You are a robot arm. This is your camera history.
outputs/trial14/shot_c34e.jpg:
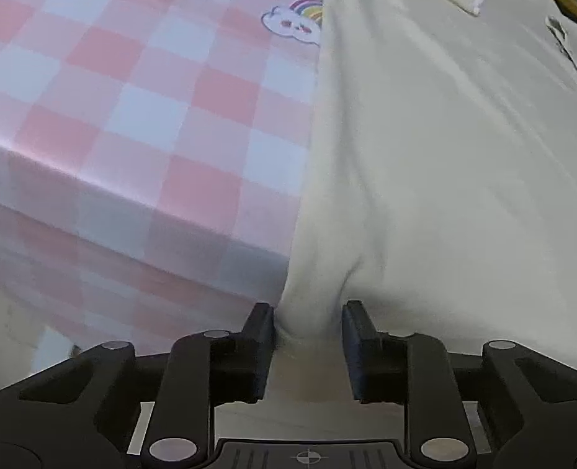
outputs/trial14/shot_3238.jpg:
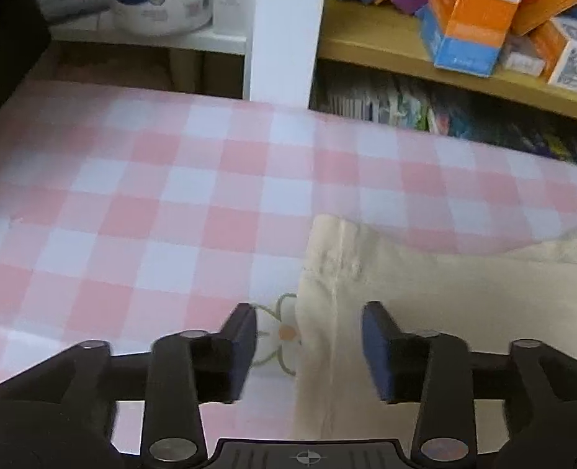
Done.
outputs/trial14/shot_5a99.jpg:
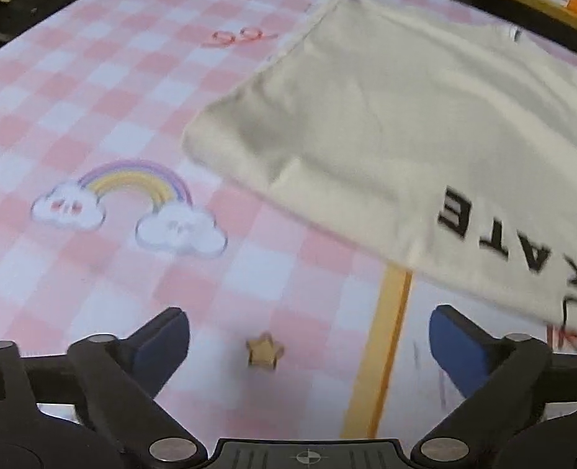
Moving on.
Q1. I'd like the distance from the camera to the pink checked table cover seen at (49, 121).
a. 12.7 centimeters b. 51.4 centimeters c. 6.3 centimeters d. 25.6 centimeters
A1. d

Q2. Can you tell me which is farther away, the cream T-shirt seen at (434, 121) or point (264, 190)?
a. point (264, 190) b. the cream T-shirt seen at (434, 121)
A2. b

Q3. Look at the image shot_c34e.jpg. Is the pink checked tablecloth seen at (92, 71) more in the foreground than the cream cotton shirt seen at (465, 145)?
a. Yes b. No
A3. a

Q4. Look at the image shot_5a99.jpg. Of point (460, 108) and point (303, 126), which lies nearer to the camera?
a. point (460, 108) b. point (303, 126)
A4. b

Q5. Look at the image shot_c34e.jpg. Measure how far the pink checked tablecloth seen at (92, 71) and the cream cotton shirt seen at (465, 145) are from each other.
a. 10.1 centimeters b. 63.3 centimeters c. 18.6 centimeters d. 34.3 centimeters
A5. c

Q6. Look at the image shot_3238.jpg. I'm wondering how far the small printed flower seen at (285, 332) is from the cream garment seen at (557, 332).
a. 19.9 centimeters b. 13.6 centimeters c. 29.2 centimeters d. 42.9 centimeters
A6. b

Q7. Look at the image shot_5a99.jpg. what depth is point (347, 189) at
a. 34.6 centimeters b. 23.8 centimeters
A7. b

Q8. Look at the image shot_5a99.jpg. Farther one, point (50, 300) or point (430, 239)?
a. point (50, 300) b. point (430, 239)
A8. b

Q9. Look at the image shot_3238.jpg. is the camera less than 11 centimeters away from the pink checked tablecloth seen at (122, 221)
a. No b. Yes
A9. a

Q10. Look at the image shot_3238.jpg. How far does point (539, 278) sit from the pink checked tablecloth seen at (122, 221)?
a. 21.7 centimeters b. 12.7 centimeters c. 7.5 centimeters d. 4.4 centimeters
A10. a

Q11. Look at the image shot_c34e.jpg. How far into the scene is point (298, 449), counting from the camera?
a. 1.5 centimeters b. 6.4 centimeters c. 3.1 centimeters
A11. b

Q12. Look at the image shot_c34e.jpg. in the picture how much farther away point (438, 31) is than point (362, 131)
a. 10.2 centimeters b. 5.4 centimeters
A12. a

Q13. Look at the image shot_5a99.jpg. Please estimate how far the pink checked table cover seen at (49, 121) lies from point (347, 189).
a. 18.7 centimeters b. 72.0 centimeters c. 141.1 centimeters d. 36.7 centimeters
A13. a

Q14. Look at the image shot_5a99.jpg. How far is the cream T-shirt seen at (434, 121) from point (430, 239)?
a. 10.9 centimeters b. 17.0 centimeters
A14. a

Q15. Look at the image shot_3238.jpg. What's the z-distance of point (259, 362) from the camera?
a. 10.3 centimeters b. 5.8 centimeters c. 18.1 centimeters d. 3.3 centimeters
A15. c

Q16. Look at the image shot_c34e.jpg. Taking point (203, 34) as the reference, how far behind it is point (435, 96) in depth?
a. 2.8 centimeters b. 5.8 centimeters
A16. b

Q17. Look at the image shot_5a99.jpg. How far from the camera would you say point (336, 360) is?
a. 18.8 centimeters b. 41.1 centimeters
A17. a

